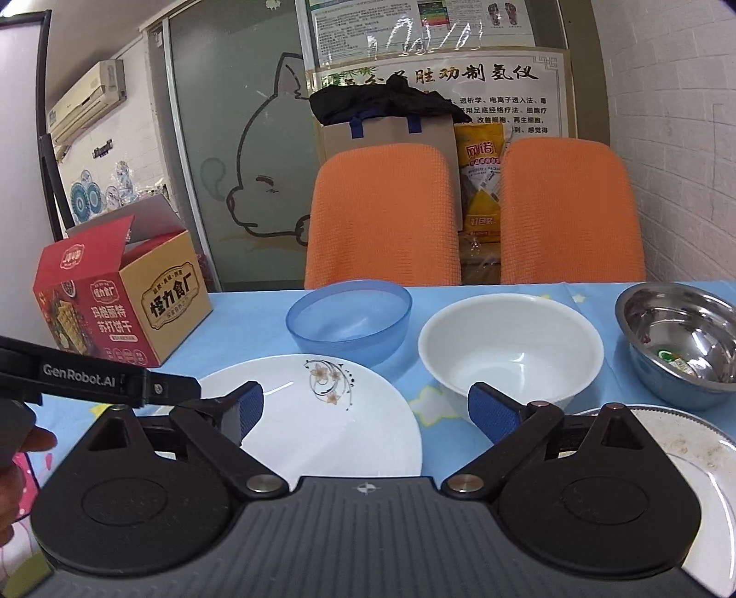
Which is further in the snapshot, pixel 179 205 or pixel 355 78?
pixel 179 205

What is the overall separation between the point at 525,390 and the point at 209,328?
32.5 centimetres

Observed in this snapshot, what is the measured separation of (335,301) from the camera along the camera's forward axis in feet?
1.018

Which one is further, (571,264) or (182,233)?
(571,264)

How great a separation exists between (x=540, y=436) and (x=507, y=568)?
43 millimetres

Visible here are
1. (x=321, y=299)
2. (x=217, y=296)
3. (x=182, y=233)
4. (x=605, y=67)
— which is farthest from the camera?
(x=605, y=67)

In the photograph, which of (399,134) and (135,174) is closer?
(399,134)

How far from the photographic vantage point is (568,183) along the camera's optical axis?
66.1cm

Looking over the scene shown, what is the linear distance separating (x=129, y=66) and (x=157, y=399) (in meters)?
2.080

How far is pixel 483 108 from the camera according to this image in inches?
39.39

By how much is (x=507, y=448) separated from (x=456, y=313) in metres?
0.172

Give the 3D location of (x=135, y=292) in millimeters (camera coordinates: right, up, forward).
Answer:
(-222, 7, 273)

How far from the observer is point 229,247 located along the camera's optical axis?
155.4 cm

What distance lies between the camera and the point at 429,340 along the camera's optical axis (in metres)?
0.213

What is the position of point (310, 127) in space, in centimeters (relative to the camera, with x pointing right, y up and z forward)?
(-22.4, 66.7, 120.3)

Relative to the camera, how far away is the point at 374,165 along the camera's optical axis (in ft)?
2.473

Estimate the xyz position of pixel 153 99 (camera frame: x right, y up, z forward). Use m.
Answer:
(-1.079, 1.006, 1.251)

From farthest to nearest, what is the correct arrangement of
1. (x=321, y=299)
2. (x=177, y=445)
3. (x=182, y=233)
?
(x=182, y=233) > (x=321, y=299) > (x=177, y=445)

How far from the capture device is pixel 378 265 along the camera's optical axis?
79.4 cm

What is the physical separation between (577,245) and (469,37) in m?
0.815

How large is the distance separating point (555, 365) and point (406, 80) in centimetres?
111.9

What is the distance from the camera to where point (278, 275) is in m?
1.567

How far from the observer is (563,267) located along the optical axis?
692 mm
